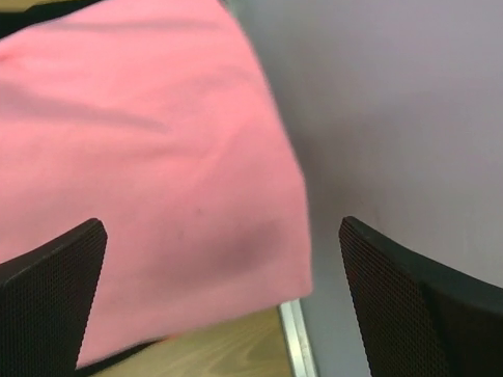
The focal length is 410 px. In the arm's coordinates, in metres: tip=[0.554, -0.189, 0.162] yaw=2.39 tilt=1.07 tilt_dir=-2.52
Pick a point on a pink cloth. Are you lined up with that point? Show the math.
Pink cloth: pixel (126, 113)
Going straight down, the gripper lands at: (183, 232)
Gap right in the picture: about -0.029 m
Gap up in the picture: about 0.062 m
Picture right, in the arm's axes = (cos(yaw), sin(yaw)) = (cos(2.39), sin(2.39)) = (-0.731, 0.683)
Picture up, in the arm's axes = (-sin(yaw), cos(yaw)) = (-0.683, -0.731)
Move = gap right * picture right + gap up * picture up = -0.029 * (-0.731, 0.683) + 0.062 * (-0.683, -0.731) = (-0.021, -0.065) m
New position = tip + move = (0.554, -0.189) + (-0.021, -0.065) = (0.533, -0.254) m
Length of the move = sqrt((-0.021)^2 + (-0.065)^2) = 0.068 m
Lined up (within 0.02 m)? 0.068 >= 0.02, so no
